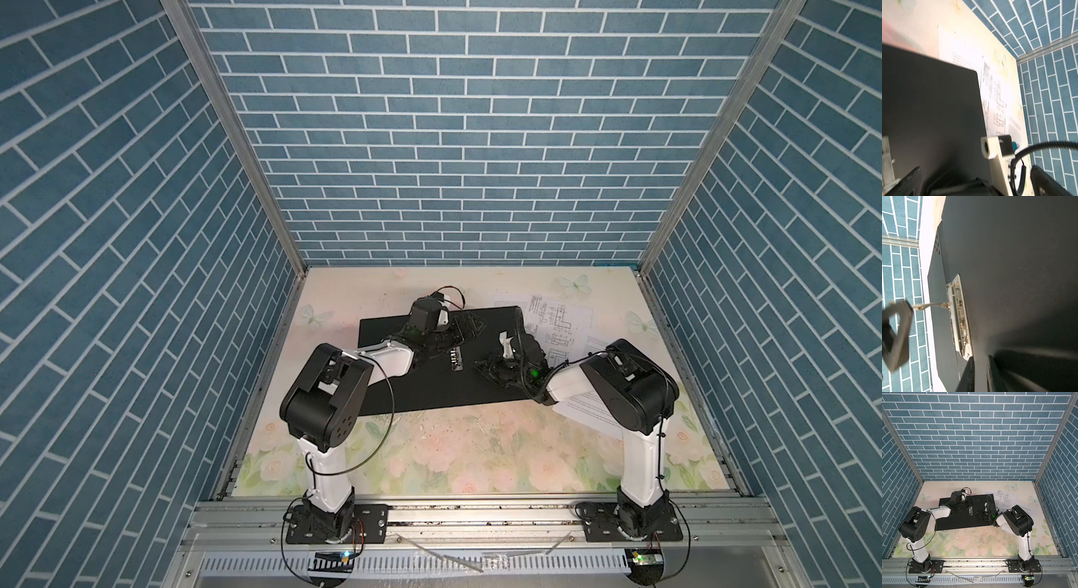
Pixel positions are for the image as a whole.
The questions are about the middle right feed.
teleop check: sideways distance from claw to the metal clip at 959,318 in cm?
Left by 2.4cm.
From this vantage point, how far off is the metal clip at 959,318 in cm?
14.1cm.
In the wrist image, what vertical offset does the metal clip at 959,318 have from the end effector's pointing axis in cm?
Up by 0.3cm.
